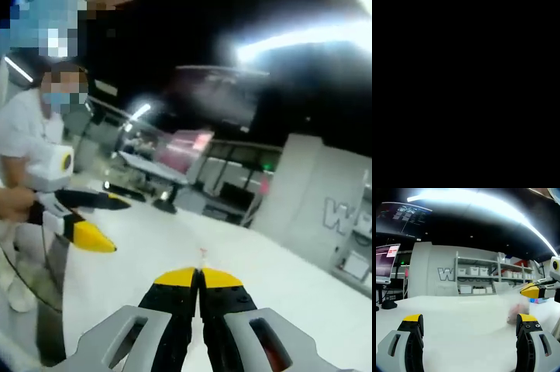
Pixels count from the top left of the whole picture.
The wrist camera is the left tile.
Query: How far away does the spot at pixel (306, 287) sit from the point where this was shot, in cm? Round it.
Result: Approximately 37 centimetres.
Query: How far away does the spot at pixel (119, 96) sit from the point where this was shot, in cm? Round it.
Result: Approximately 369 centimetres.
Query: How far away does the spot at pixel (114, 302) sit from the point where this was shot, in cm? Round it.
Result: Approximately 14 centimetres.
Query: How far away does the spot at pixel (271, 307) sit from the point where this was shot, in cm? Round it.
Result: Approximately 23 centimetres.
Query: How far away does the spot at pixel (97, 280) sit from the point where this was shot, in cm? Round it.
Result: Approximately 16 centimetres.
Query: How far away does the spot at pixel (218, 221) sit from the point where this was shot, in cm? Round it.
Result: Approximately 92 centimetres.
